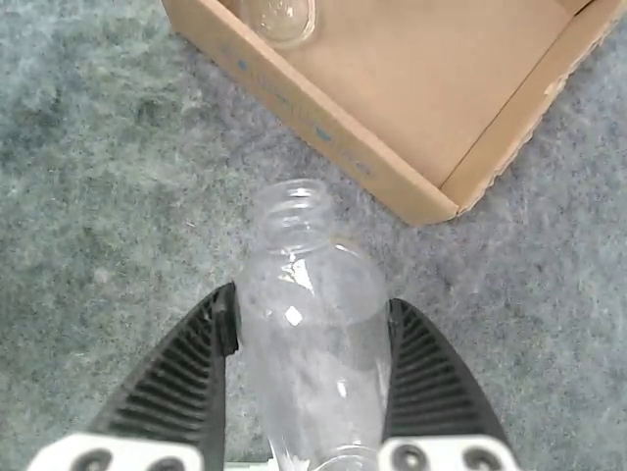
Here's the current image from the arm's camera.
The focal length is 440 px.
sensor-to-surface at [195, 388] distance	0.10 m.
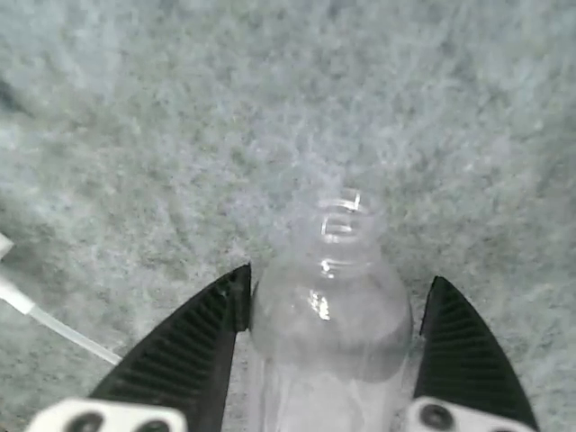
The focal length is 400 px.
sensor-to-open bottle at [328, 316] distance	0.12 m.
